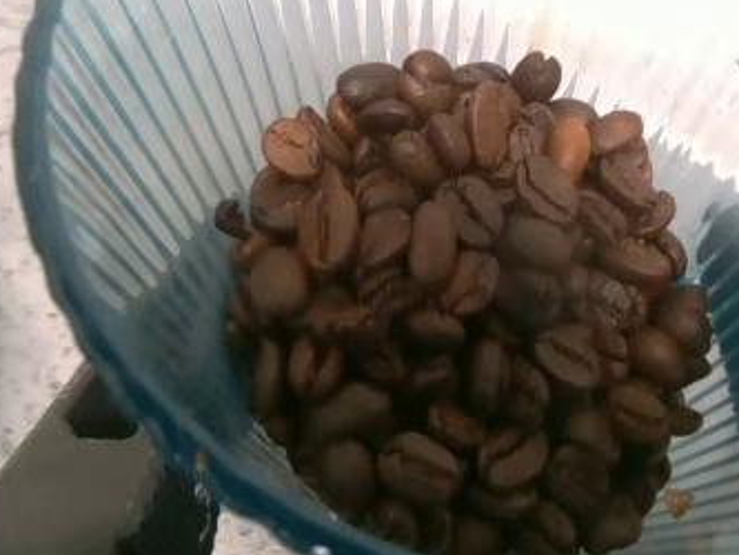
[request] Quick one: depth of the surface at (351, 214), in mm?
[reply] approximately 107 millimetres
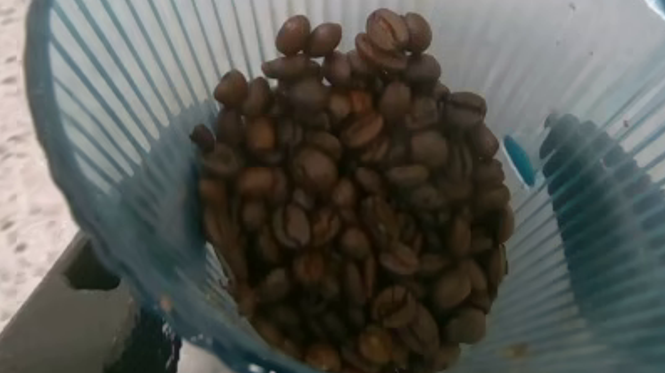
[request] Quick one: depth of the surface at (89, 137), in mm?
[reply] approximately 83 millimetres
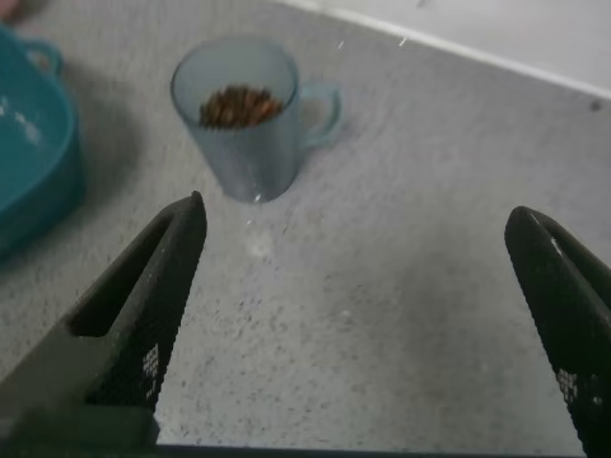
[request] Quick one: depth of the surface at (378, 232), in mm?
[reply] approximately 346 millimetres
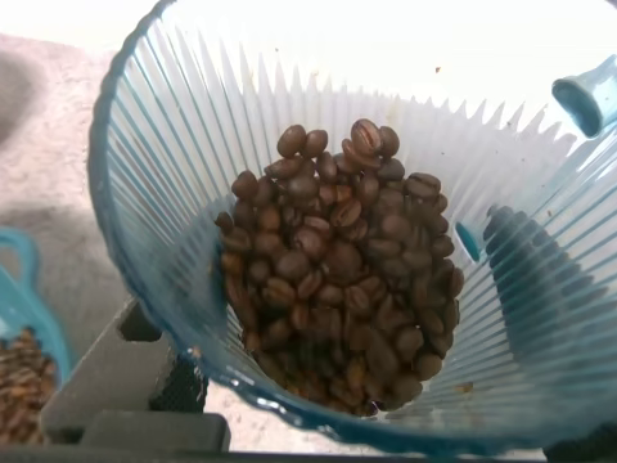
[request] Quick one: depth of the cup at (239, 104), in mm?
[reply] approximately 122 millimetres
